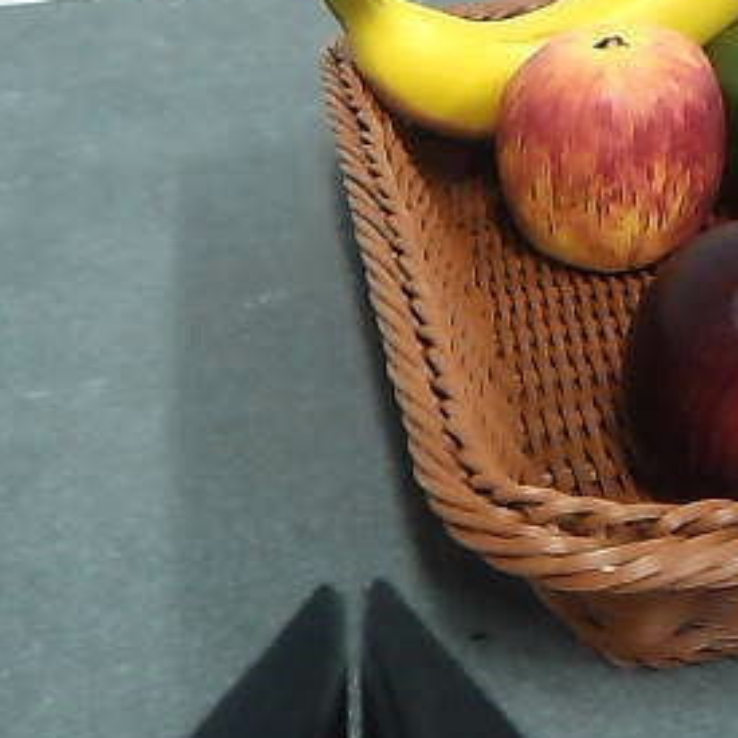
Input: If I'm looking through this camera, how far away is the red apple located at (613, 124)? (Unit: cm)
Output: 34.3 centimetres
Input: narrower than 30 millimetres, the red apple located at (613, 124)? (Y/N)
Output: N
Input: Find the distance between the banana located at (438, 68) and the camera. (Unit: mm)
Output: 391 millimetres
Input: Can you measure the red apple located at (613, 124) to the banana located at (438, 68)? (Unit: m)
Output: 0.071 metres
